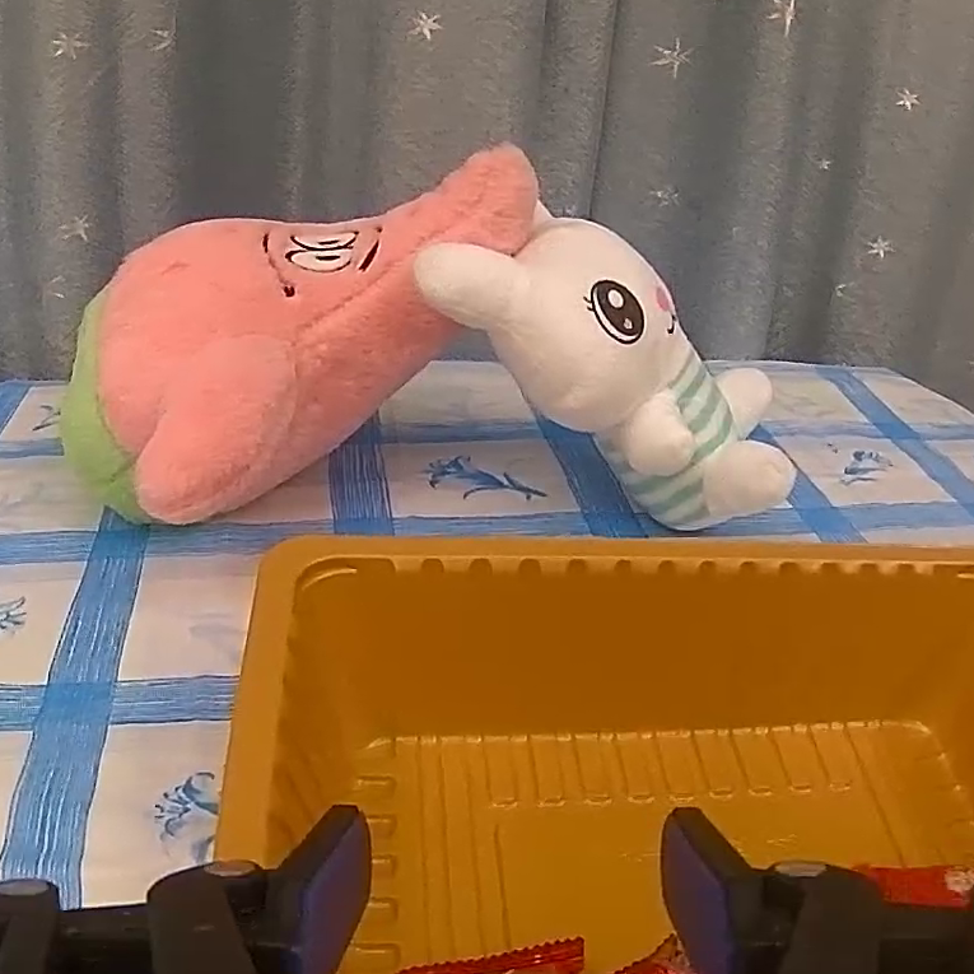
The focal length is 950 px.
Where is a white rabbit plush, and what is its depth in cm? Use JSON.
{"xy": [577, 316], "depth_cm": 37.1}
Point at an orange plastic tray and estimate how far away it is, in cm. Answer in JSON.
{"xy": [513, 705], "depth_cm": 31.8}
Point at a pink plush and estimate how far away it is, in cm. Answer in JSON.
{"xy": [237, 350], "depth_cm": 36.2}
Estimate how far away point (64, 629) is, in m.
0.353
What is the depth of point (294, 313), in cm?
38.3
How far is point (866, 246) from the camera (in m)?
0.690
